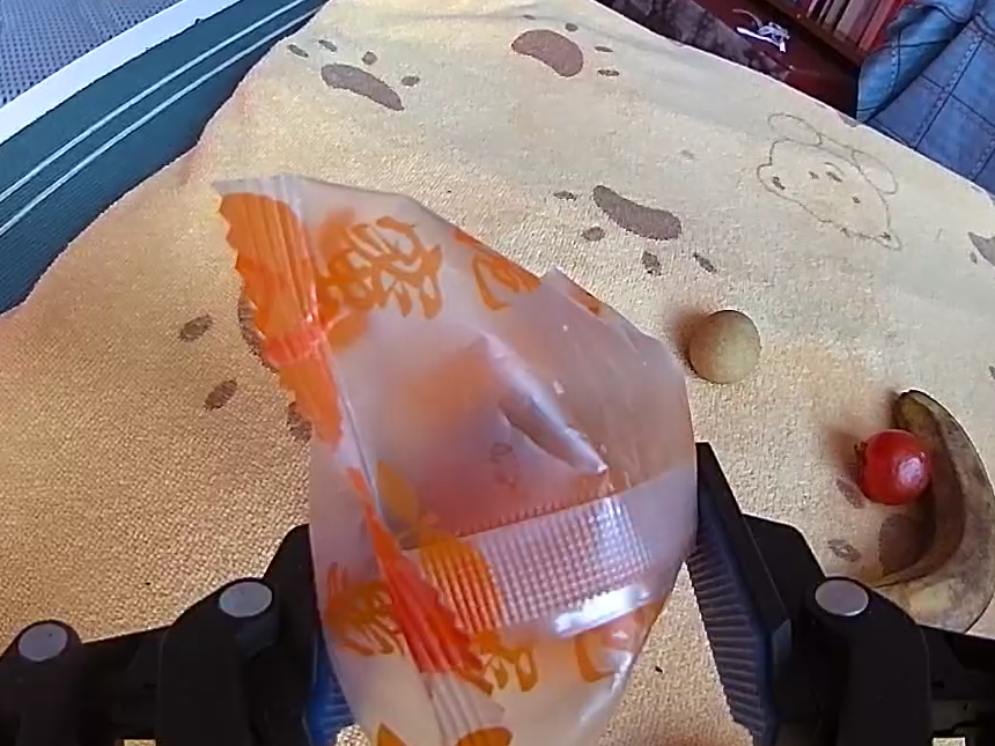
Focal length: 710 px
- If the image's left-right axis were reversed, which side of the small red fruit at [893, 464] would the small tan round fruit at [726, 348] be on: right or left?
= right
- To swap the small red fruit at [893, 464] and the small tan round fruit at [726, 348], which way should someone at the camera slide the small tan round fruit at [726, 348], left or right?
= right
